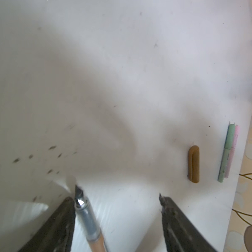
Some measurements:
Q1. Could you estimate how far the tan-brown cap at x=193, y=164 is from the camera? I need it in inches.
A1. Somewhere near 8.7 in.

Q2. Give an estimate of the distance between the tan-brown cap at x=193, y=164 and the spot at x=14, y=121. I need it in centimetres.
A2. Just about 22.8 cm.

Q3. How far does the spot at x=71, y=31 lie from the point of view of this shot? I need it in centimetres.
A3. I'd estimate 8.1 cm.

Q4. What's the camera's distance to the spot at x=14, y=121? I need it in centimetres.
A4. 6.8 cm from the camera.

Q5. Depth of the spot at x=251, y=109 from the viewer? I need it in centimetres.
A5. Its depth is about 58.6 cm.

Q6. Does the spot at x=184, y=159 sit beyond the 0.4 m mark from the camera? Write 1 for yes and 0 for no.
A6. 0

